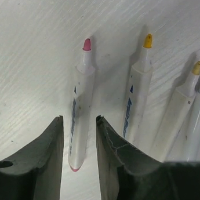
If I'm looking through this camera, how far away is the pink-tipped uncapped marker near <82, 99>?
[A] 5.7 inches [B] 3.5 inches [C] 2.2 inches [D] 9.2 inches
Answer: [A] 5.7 inches
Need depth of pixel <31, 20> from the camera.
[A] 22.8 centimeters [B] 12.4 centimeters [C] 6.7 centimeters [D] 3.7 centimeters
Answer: [B] 12.4 centimeters
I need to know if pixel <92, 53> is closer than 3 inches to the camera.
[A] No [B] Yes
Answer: [A] No
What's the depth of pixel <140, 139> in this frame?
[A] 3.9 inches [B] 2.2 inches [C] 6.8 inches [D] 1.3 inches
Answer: [C] 6.8 inches
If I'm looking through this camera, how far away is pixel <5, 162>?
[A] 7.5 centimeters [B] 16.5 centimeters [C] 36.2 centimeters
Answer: [A] 7.5 centimeters
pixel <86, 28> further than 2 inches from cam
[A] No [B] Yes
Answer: [B] Yes
